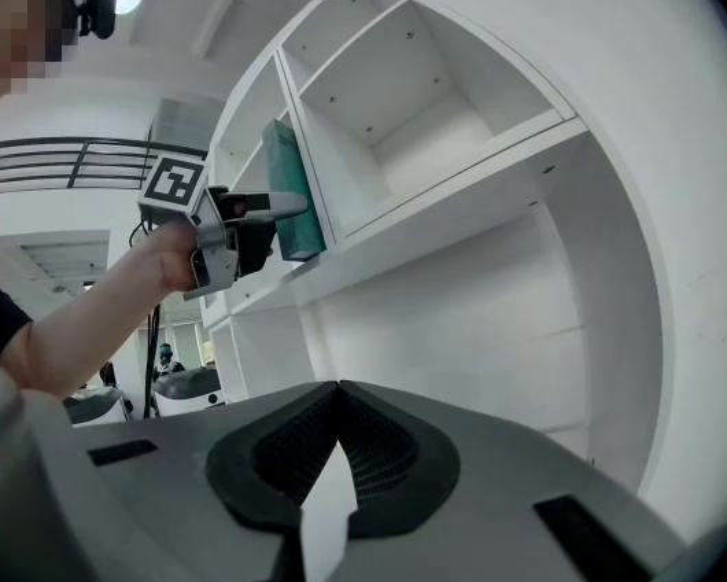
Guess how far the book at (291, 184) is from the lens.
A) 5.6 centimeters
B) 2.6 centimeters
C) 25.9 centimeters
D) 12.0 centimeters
C
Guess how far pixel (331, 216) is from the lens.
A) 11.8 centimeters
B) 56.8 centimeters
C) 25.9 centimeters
C
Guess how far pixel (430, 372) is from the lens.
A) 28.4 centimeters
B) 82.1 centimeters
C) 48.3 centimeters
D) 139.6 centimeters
C
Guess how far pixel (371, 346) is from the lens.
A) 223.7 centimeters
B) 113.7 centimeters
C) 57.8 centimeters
C
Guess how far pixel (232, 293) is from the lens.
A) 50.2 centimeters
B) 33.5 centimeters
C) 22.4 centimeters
A
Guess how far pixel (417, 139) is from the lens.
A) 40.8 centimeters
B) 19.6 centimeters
A
